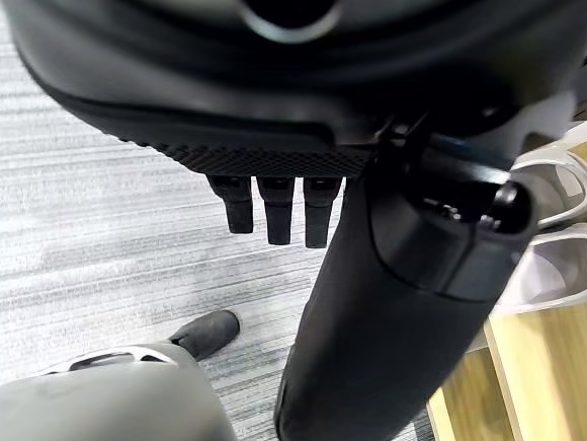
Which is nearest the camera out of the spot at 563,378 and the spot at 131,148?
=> The spot at 563,378 sits closer.
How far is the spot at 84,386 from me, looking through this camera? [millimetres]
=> The spot at 84,386 sits about 121 mm away.
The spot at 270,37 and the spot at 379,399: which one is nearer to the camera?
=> I'd say the spot at 270,37.
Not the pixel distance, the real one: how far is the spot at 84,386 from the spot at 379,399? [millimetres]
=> Looks like 117 mm.
